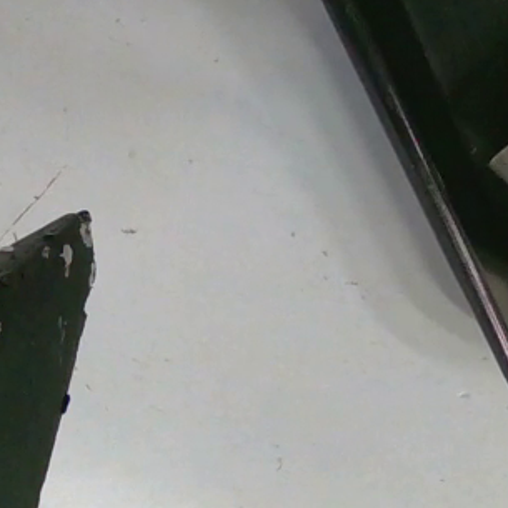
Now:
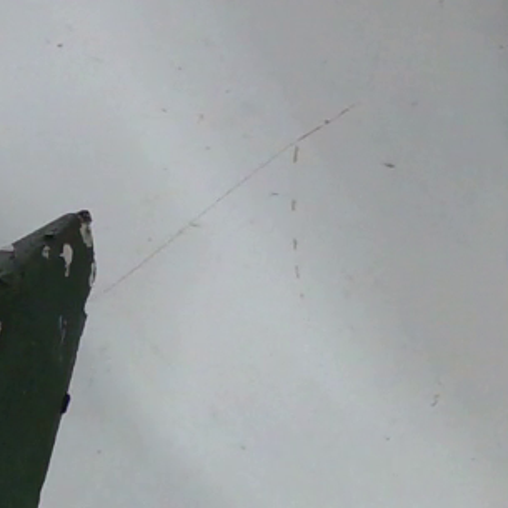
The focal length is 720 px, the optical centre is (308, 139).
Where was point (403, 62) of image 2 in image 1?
[99, 109]
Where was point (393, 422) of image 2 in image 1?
[240, 492]
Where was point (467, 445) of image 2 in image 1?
[329, 500]
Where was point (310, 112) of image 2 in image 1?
[12, 192]
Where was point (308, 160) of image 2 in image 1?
hidden
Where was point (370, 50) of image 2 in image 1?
[52, 105]
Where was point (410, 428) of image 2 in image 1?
[261, 495]
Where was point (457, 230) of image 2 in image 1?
[237, 288]
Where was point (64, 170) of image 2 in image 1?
out of view
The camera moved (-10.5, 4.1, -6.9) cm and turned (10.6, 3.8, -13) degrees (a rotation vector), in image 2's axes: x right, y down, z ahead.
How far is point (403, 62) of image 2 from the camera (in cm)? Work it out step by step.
Same point in image 1: (99, 109)
Lens distortion: small
With the camera's turn undone = (99, 109) rotated by (-10.6, -3.8, 13) degrees = (43, 189)
Disparity in x = 43 - 403 = -360 px
Pixels from centre = 43 - 308 = -265 px
Depth = (focal length * move right - pixels from centre * move ahead) / disparity = (720 * (-10.5) - (-265) * (-6.9)) / (-360) = (-7560 - 1828.5) / (-360) = -9388.5 / (-360) = 26.1 cm
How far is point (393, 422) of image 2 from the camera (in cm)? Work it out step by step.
Same point in image 1: (240, 492)
Lens distortion: small
With the camera's turn undone = (240, 492) rotated by (-10.6, -3.8, 13) degrees = (76, 646)
Disparity in x = 76 - 393 = -317 px
Pixels from centre = 76 - 308 = -232 px
Depth = (focal length * move right - pixels from centre * move ahead) / disparity = (720 * (-10.5) - (-232) * (-6.9)) / (-317) = (-7560 - 1600.8) / (-317) = -9160.8 / (-317) = 28.9 cm
